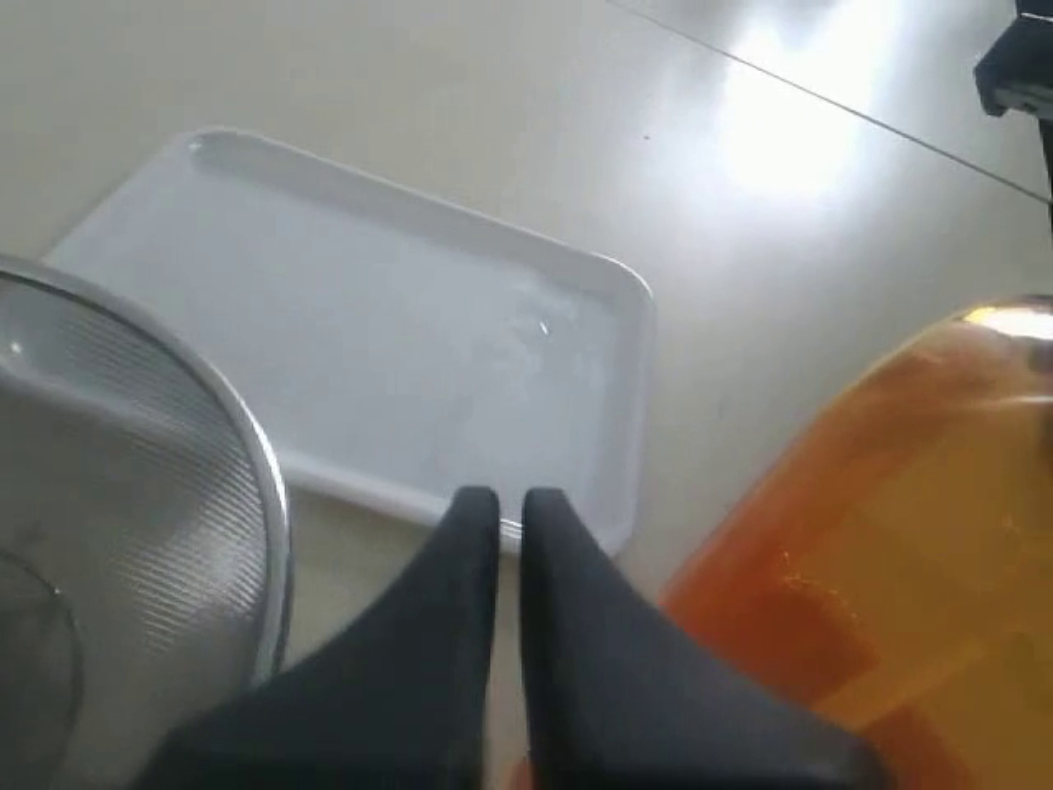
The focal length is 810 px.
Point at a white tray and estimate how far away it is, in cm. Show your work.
Position in the image: (331, 329)
Edges: (66, 236), (642, 437)
Size in pixels = sqrt((642 - 66)^2 + (437 - 236)^2) = 610 px
True size: about 26.8 cm
Depth = focal length * true size / size in pixels = 810 * 26.8 / 610 = 35.6 cm
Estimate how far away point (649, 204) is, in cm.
49.6
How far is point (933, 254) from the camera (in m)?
0.54
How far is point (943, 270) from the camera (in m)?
0.53
